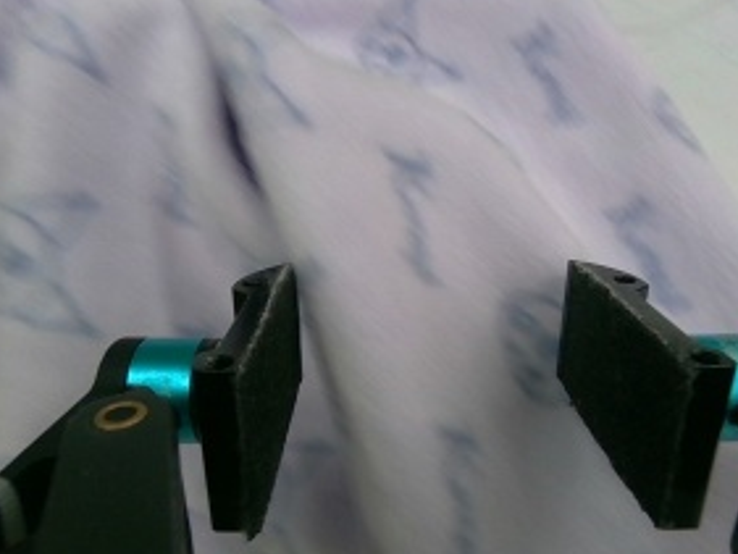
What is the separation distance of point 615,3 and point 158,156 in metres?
0.19

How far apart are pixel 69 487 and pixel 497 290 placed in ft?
0.31

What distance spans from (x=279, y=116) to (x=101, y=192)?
0.06 meters

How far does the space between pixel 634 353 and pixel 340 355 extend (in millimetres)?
61

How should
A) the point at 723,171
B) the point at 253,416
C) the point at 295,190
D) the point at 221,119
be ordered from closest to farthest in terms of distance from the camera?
the point at 253,416 < the point at 295,190 < the point at 221,119 < the point at 723,171

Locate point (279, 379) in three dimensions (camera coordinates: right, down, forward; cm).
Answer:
(-1.4, 1.6, 9.0)

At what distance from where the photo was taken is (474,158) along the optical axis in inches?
5.39

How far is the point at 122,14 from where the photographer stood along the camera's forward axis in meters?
0.17

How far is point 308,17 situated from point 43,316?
0.364 feet

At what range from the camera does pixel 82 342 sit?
14.6cm

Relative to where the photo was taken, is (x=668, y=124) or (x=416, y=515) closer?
(x=416, y=515)

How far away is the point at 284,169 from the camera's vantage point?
0.429 feet

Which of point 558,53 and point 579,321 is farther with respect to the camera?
point 558,53

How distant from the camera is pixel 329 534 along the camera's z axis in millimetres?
128

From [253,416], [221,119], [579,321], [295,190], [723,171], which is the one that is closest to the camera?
[253,416]

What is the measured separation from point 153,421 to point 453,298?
77 millimetres

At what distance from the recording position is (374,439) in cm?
11.3

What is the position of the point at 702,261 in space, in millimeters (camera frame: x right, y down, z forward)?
(82, -4, 140)

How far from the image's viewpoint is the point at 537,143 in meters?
0.16

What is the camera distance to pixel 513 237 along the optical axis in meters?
0.13

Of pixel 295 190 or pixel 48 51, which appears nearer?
pixel 295 190

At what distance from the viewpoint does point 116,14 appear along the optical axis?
0.17 metres

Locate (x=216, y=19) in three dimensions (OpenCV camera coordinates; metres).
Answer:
(-0.041, -0.069, 0.153)
